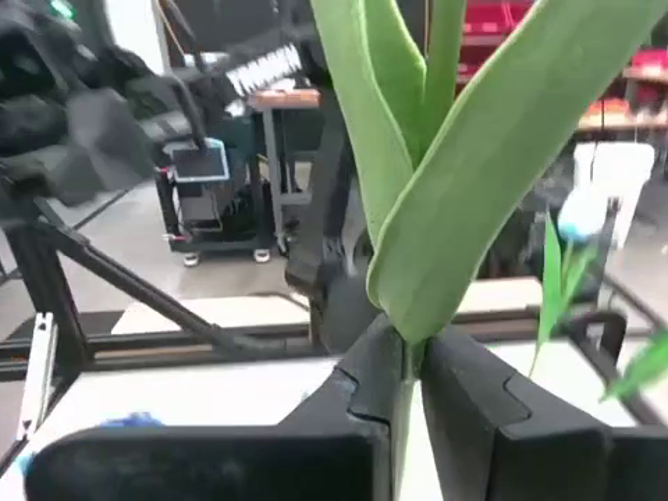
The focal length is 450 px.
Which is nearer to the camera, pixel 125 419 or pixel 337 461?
pixel 337 461

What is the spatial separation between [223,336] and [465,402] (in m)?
0.61

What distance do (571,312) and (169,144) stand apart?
605 millimetres

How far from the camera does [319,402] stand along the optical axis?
0.06 m

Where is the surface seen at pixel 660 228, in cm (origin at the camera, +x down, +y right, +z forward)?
(-14.8, 225.3, 290.6)

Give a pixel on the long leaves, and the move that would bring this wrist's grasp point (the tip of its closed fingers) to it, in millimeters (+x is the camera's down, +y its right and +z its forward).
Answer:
(480, 153), offset (-34, 3, -42)

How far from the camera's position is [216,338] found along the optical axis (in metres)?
0.64

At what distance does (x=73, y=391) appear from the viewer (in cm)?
62.3

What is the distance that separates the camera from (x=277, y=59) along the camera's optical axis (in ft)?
1.56

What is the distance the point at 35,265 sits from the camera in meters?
0.58

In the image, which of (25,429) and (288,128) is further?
(288,128)

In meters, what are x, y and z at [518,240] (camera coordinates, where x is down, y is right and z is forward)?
(-0.049, 0.889, 2.094)

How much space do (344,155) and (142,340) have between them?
411 millimetres

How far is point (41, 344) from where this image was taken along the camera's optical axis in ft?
1.97

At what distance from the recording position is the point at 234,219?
2871 millimetres

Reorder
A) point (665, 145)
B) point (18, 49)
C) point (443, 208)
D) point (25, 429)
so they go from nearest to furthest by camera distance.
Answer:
1. point (443, 208)
2. point (18, 49)
3. point (25, 429)
4. point (665, 145)

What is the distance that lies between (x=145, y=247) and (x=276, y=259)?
931 millimetres

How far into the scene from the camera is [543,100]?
2.40 inches
